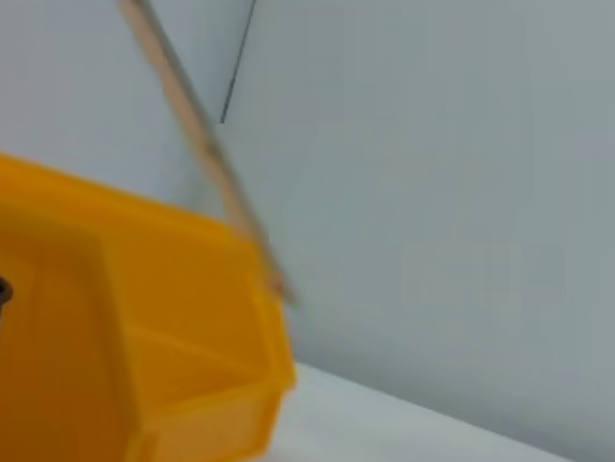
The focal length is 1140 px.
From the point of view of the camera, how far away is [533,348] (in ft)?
2.738

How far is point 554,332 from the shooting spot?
830 millimetres

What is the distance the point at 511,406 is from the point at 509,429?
0.017m

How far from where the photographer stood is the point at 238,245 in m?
0.527

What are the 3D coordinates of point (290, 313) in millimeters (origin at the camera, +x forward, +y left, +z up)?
(902, 13, -65)

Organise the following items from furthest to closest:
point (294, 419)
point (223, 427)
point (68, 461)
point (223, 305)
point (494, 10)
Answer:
1. point (494, 10)
2. point (294, 419)
3. point (223, 305)
4. point (223, 427)
5. point (68, 461)

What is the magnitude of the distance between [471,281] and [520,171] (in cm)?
8.9

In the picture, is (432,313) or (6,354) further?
(432,313)

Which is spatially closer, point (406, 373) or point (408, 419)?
point (408, 419)

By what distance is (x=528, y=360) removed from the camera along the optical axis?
0.836 m

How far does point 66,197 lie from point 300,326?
1.206ft

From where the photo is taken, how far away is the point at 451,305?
2.806 ft

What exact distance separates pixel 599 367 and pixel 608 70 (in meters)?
0.211

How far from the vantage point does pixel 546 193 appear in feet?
2.729

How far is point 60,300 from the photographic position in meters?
0.414

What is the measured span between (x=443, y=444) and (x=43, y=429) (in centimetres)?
37.0

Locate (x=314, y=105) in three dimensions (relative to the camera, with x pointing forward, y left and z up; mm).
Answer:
(894, -6, 99)

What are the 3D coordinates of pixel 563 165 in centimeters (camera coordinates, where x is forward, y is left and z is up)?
(82.8, -18.4, 4.7)

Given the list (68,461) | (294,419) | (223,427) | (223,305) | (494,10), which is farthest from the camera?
(494,10)

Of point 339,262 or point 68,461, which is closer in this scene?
point 68,461

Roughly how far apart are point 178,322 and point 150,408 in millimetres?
129

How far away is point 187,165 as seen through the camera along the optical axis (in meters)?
0.889

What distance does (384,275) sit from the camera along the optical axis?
87.4cm
